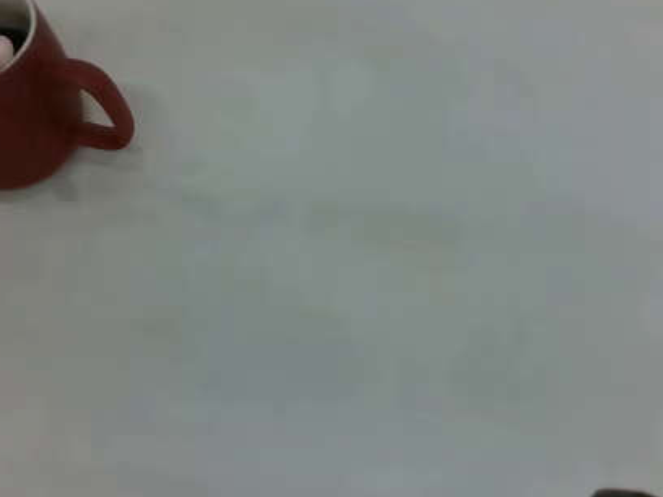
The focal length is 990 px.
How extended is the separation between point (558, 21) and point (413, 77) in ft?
0.348

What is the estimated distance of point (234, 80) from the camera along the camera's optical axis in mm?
622

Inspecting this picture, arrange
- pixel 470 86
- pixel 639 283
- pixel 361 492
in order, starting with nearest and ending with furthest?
pixel 361 492 < pixel 639 283 < pixel 470 86

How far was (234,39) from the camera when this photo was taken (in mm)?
639

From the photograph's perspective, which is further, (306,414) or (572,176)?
(572,176)

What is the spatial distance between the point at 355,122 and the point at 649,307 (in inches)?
7.99

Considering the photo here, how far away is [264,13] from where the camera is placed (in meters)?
0.651

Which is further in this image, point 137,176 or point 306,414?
point 137,176

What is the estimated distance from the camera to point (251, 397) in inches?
20.05

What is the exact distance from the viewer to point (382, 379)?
0.515 meters

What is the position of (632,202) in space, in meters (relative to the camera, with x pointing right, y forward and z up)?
(0.174, 0.576, 0.027)

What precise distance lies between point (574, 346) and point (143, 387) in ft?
0.749

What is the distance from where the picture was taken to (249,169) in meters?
0.586

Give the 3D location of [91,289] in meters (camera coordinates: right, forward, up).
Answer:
(-0.131, 0.541, -0.023)

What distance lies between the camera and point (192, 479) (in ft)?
1.592

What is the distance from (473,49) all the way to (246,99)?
14.9 cm

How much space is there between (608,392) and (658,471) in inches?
1.84

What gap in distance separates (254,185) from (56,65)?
12.7 cm

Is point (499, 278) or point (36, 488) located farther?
point (499, 278)

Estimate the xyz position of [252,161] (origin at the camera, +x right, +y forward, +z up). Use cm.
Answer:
(-4.7, 58.8, 5.2)

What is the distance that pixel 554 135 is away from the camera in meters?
0.601

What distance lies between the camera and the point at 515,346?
52.6 cm

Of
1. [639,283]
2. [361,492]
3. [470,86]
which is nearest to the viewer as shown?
[361,492]
